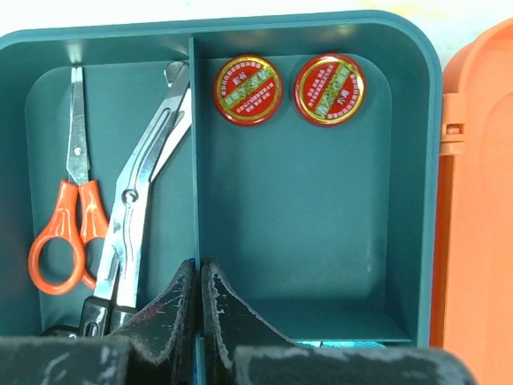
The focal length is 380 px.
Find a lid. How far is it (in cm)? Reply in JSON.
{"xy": [248, 88], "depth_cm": 14.0}
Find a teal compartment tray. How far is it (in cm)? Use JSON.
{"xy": [292, 198], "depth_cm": 15.2}
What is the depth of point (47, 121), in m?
0.152
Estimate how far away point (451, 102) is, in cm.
13.6
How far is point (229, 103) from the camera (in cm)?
14.2
